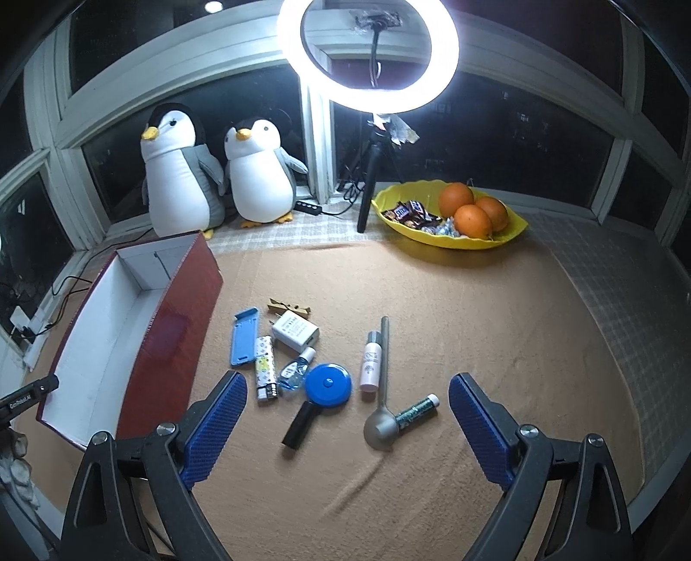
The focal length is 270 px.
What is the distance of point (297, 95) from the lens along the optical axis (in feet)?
1.337

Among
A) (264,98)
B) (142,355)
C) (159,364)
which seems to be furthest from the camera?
(264,98)

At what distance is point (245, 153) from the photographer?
1.302ft

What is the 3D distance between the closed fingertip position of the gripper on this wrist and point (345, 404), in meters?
0.160

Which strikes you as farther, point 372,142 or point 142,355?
point 372,142

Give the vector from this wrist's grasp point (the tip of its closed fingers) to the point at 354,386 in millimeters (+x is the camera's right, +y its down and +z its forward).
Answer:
(8, 59, 155)

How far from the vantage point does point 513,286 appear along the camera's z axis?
0.379m

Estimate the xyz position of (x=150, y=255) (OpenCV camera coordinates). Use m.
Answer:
(-0.309, -0.071, 0.336)

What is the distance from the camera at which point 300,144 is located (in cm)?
49.5

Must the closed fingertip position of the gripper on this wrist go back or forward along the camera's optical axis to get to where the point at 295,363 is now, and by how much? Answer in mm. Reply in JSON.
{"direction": "forward", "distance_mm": 157}

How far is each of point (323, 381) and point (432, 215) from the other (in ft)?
1.223

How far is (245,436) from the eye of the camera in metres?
0.244

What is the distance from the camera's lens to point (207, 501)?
18.9 cm

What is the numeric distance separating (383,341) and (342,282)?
0.115 metres

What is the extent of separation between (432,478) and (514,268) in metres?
0.373

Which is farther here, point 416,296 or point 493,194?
point 493,194

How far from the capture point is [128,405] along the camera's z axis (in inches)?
6.30

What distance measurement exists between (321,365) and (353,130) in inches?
17.60

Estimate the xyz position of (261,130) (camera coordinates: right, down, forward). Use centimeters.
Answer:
(-14.7, -29.4, 37.9)

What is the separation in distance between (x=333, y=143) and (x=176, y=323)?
43.6 centimetres

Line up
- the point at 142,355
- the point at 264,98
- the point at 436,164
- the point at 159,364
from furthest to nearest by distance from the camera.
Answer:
the point at 436,164 → the point at 264,98 → the point at 159,364 → the point at 142,355

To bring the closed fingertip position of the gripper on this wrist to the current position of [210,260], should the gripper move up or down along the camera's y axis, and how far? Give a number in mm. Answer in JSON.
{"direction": "up", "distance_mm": 94}

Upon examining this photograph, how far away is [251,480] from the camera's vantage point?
8.33 inches

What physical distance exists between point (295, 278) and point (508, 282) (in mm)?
346

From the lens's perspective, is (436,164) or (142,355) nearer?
(142,355)

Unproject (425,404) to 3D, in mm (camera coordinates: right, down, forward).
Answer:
(81, 107, 252)

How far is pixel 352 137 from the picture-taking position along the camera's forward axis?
468 millimetres
